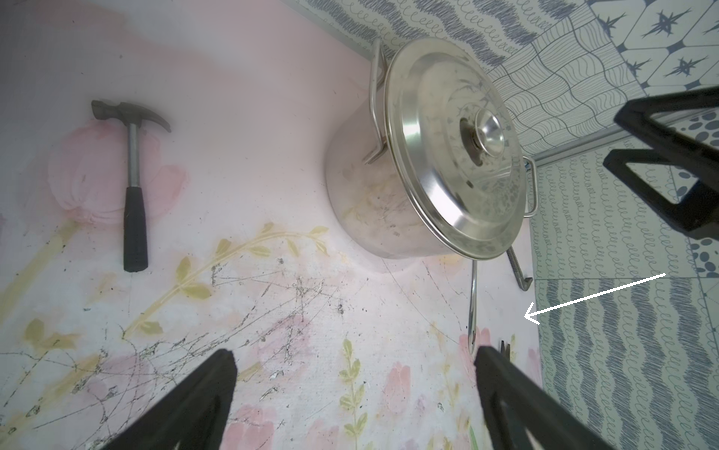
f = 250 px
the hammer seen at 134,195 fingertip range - 291 millimetres.
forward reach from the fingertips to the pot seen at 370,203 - 225 millimetres.
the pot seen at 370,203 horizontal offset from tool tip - Right: 19 millimetres.
